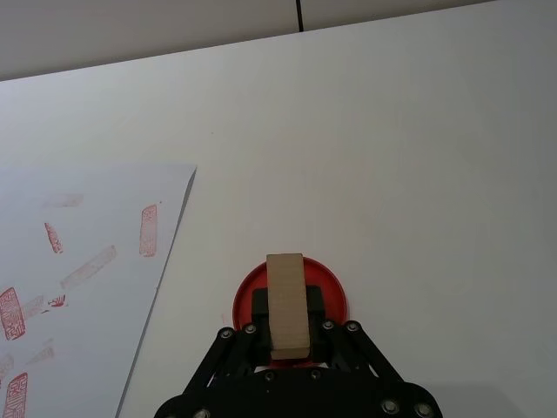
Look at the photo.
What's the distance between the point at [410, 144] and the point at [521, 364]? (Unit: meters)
0.152

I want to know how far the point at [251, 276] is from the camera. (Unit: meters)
0.205

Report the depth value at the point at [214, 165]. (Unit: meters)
0.274

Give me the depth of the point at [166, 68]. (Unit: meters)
0.358

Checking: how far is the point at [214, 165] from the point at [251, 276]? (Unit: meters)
0.107

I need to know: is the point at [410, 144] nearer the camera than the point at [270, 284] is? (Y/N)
N.

